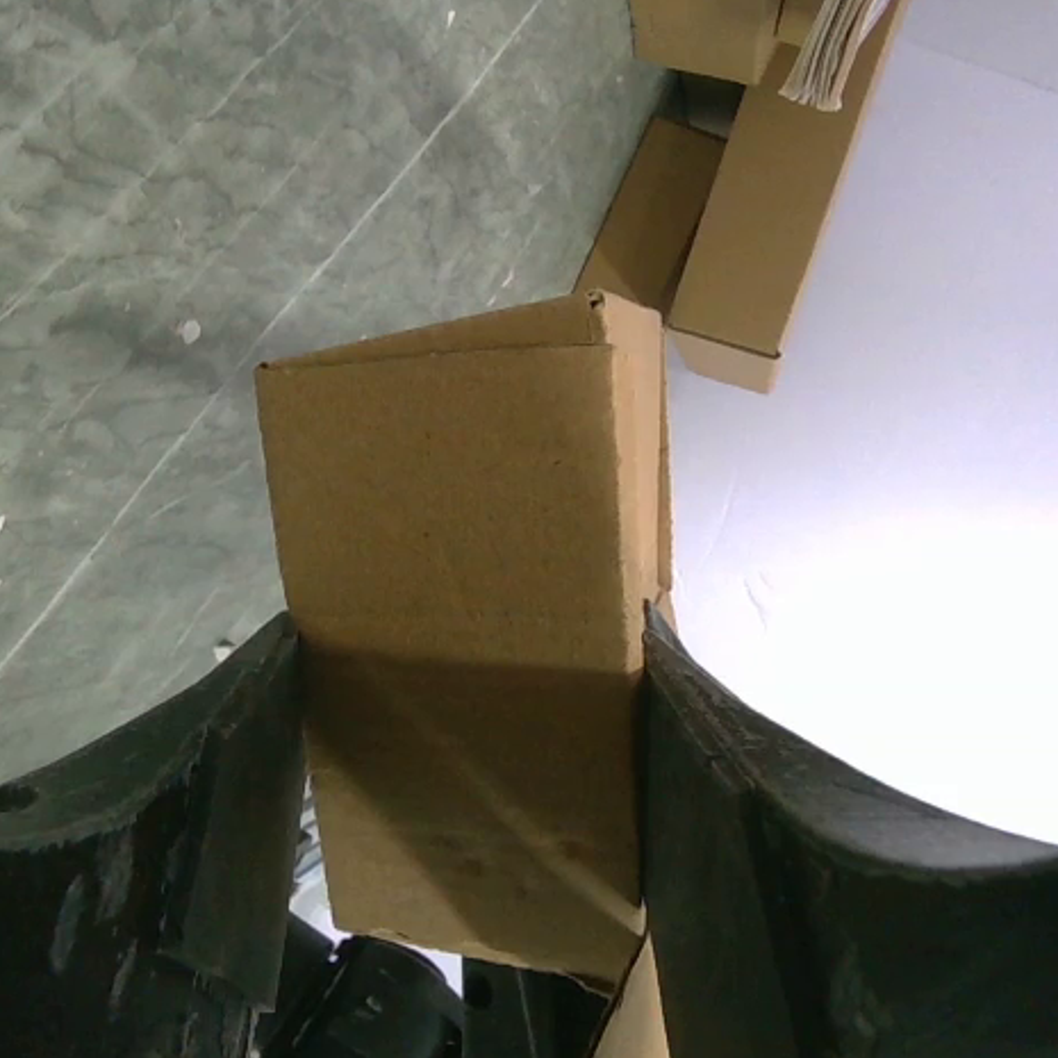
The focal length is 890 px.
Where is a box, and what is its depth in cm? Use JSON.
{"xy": [467, 474], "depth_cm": 11.9}
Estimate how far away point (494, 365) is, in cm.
11.5
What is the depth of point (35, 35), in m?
0.156
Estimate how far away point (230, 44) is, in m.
0.198
